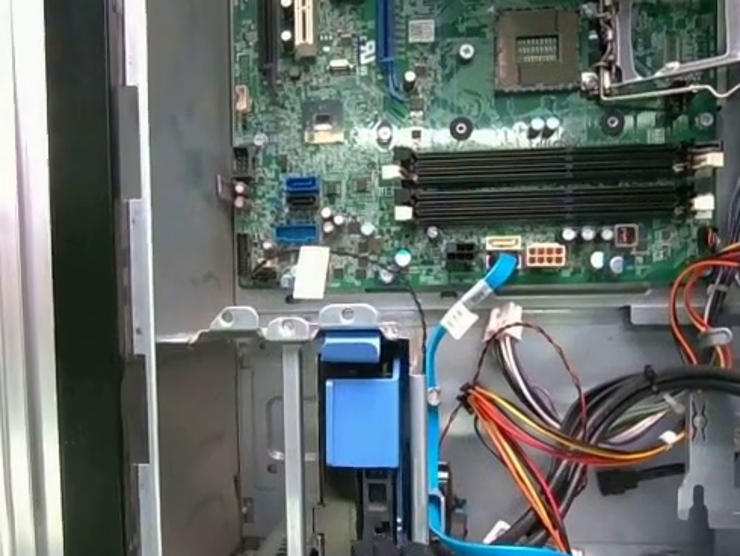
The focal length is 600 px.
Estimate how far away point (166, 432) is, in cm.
24.1
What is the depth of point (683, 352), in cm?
28.8
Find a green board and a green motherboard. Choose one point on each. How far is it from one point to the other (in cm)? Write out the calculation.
Green board: at (446, 14), depth ≈ 30.5 cm
Green motherboard: at (419, 132), depth ≈ 30.6 cm
Gap in the image plane ≈ 6.2 cm
Depth gap = 30.6 - 30.5 = 0.1 cm
Total distance = √(gap in the image plane² + depth gap²) = √(6.2² + 0.1²) = 6.2 cm
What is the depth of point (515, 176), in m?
0.298
